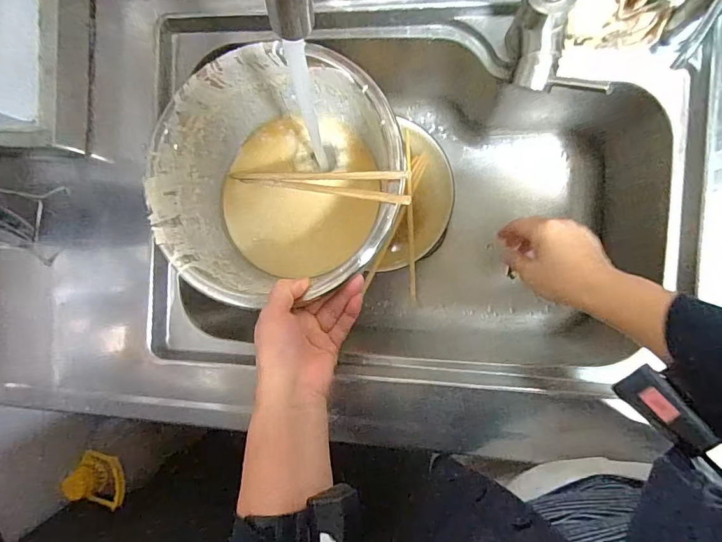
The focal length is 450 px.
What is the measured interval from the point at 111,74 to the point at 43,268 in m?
0.262

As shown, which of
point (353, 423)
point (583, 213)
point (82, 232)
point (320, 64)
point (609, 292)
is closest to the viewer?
point (609, 292)

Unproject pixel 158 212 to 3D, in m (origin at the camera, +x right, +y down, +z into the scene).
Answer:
(-0.200, -0.058, 0.440)

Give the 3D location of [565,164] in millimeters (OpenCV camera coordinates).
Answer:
(293, -153, 640)

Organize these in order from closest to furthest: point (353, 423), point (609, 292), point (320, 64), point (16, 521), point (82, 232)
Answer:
point (609, 292)
point (320, 64)
point (353, 423)
point (82, 232)
point (16, 521)

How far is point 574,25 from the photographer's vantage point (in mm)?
441

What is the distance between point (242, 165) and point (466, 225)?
36.5cm

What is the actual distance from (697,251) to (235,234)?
49.1 centimetres

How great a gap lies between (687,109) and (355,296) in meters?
0.392

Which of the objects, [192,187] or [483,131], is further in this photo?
[483,131]

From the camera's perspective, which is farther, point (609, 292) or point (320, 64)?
point (320, 64)

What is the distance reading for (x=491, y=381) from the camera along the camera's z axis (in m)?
0.484

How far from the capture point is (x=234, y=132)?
51.6 centimetres

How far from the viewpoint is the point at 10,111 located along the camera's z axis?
0.476 metres

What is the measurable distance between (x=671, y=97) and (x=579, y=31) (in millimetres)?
126

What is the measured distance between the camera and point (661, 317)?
0.342 m

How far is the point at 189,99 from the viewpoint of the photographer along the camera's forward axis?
1.486ft

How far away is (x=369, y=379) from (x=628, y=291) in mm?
265

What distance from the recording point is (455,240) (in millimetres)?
724

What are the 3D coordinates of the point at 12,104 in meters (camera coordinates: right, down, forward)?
(-0.374, -0.178, 0.477)

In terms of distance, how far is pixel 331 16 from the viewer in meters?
0.500

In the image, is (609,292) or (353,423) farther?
(353,423)

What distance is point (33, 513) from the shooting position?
768mm
